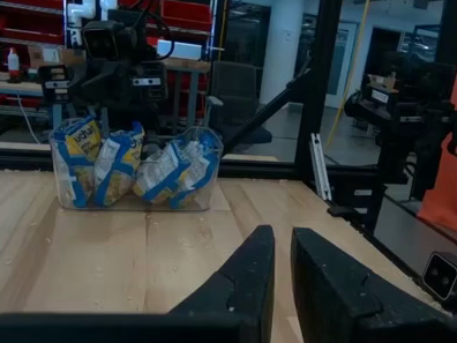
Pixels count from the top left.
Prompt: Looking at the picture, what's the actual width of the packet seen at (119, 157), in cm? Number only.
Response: 5.6

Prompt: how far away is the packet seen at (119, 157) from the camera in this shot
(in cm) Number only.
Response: 53.2

